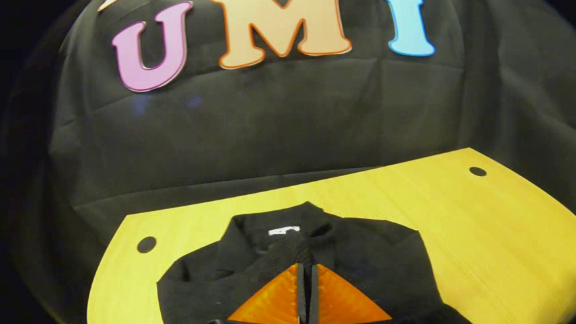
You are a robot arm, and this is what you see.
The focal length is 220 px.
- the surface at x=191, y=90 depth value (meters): 0.48
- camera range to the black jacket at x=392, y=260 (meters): 0.22
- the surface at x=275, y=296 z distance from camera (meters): 0.09
